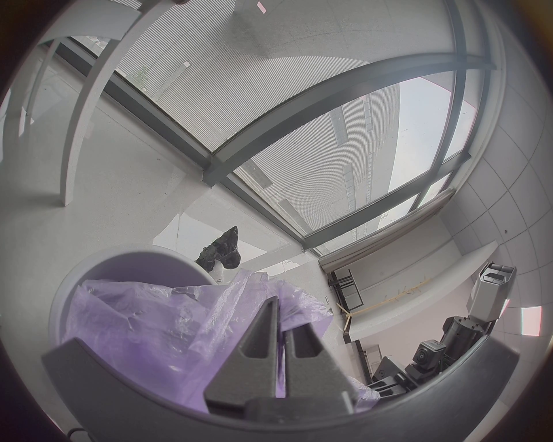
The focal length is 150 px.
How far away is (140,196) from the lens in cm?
32.3

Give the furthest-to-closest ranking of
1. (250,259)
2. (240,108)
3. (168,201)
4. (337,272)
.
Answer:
1. (337,272)
2. (250,259)
3. (240,108)
4. (168,201)

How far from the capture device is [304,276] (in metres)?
1.372

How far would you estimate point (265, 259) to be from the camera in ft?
2.752

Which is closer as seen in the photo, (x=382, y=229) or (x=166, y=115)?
(x=166, y=115)

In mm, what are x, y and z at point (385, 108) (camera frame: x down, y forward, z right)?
(-669, 620, 640)

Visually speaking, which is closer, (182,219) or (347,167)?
(182,219)

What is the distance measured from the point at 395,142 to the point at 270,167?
3.151 ft

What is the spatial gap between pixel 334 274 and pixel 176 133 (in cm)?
346.7

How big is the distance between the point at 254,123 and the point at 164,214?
513 mm

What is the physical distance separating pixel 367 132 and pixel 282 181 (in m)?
0.633

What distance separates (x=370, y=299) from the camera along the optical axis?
2541 mm

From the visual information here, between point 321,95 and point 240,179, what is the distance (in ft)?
1.975

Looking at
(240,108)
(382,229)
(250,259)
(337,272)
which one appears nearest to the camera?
(240,108)

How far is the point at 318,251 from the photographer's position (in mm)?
2217

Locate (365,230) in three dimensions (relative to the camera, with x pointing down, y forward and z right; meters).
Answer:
(0.130, 2.032, 1.309)

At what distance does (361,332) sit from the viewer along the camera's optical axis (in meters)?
1.601

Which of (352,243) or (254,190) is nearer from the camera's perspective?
(254,190)

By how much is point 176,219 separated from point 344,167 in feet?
3.400

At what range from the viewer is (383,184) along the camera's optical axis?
1250 mm

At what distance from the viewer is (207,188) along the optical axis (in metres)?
0.630

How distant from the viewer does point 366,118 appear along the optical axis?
0.674 meters

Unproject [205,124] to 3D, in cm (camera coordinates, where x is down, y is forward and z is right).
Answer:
(-42.8, 54.5, -31.4)
